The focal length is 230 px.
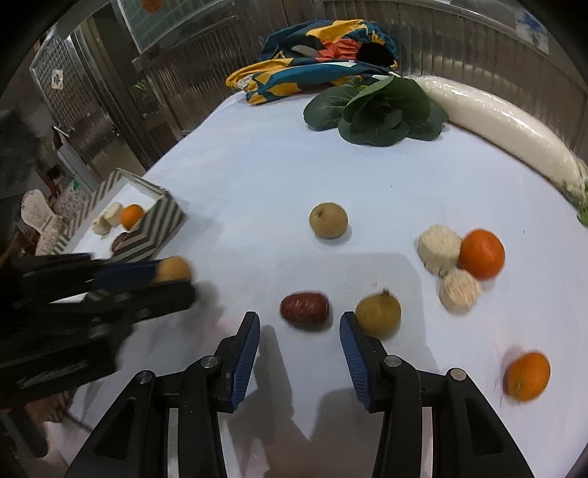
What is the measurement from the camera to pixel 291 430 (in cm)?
10.0

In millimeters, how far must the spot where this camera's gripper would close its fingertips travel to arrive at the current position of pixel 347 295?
34

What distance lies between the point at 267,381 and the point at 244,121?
33.9 cm

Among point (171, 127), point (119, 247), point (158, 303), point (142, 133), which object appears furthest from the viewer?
point (142, 133)

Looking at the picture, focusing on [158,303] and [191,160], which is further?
[191,160]

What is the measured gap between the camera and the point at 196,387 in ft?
0.20

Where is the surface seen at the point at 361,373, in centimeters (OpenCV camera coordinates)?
(2.5, 4.3, 7.7)

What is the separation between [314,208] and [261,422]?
0.451 feet

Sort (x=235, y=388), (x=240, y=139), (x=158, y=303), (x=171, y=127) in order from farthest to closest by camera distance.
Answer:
(x=171, y=127)
(x=240, y=139)
(x=158, y=303)
(x=235, y=388)

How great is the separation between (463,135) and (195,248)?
334 millimetres

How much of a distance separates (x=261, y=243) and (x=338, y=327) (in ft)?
0.27

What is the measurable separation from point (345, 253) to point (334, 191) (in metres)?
0.06

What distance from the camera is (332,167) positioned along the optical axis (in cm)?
19.5

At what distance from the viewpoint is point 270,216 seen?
178 mm

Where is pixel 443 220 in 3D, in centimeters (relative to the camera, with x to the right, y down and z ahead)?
(11.3, -3.1, 14.5)

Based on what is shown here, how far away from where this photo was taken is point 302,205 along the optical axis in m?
0.18

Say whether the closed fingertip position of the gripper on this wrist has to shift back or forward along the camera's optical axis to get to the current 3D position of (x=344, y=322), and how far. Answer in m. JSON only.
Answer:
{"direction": "back", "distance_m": 0.019}

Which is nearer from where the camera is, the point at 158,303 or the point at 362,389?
the point at 362,389

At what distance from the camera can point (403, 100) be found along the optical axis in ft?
0.60

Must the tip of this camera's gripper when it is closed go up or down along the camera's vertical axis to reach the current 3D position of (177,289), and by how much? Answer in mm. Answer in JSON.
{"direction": "up", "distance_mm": 21}

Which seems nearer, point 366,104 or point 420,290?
point 420,290

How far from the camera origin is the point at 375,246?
0.481 feet

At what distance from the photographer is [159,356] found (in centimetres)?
13.5

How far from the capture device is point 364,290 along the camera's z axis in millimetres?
133

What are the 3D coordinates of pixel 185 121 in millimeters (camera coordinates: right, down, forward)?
(-526, -663, 834)

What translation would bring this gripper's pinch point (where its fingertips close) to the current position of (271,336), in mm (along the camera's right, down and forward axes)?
(-16, 9, 1)

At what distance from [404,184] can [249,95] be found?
31.7 cm
